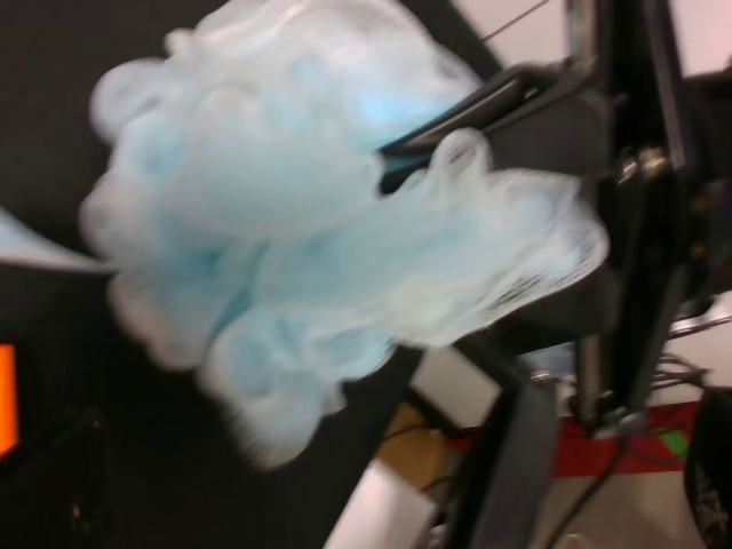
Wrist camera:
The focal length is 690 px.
**Question:** Compute the depth of point (160, 406) in camera coordinates. No need to be exact. Don't use digits.
**Answer:** Thirty-nine centimetres

**Question:** Based on this photo, what's the distance between point (160, 406) and point (81, 33)? No need to be exact. Don't use digits.
**Answer:** Twenty-two centimetres

**Question:** What distance separates point (87, 270) from the camera? No need to be exact. Don't use digits.
**Answer:** Thirty-eight centimetres

**Question:** Find the depth of point (103, 45). No need to be exact. Don't use digits.
**Answer:** Forty-two centimetres

**Question:** Need depth of point (116, 335) from the camera. No need to be exact. Don't use digits.
**Answer:** Thirty-eight centimetres

**Question:** Q: distance between point (57, 279) and point (103, 45)? No need to be exact. Don't use digits.
**Answer:** Fifteen centimetres

